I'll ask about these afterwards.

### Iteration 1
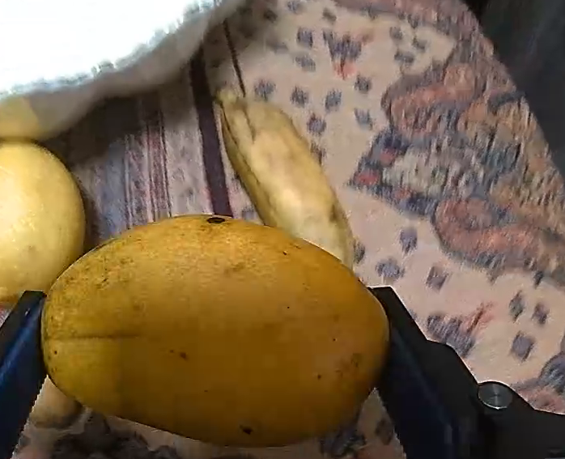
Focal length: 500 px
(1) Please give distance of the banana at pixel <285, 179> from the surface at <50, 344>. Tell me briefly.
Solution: That's roughly 4.3 inches.
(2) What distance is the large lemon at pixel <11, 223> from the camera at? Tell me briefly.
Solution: Close to 5.6 inches.
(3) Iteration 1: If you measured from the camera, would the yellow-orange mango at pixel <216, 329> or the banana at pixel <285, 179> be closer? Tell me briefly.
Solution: I'd say the yellow-orange mango.

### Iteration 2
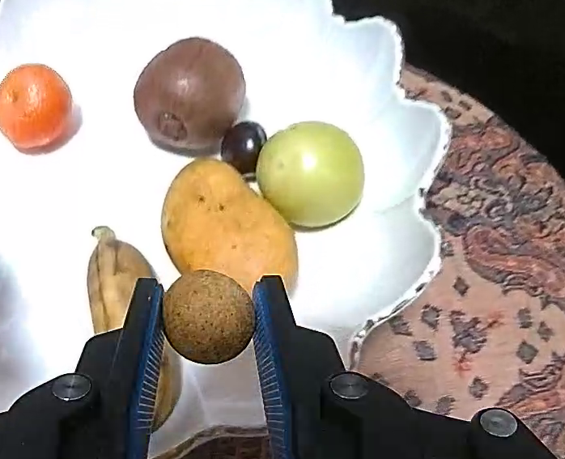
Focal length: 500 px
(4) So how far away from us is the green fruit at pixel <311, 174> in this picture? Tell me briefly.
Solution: The green fruit at pixel <311, 174> sits about 8.2 inches away.

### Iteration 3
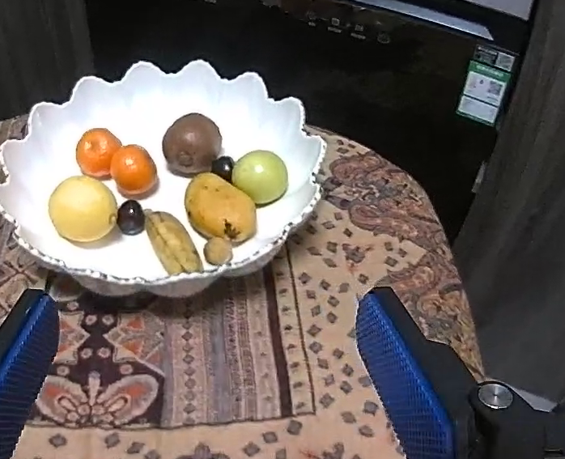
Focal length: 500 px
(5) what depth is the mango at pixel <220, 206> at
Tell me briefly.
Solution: Roughly 15.9 inches from the viewpoint.
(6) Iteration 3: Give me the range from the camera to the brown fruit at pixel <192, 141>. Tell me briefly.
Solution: It's 17.5 inches away.
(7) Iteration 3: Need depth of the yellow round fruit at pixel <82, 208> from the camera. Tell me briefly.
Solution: Looks like 14.8 inches.
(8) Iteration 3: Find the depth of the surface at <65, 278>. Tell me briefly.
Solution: The surface at <65, 278> sits about 15.4 inches away.
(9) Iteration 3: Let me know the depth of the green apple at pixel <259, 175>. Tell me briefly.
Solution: Close to 16.7 inches.
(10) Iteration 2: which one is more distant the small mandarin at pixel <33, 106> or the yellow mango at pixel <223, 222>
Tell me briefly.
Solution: The small mandarin is deeper.
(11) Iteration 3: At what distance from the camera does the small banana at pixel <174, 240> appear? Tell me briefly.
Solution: Approximately 14.9 inches.
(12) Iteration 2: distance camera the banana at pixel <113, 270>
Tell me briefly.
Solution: 7.7 inches, roughly.
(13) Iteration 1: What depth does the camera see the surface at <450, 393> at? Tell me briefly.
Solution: Roughly 3.2 inches.
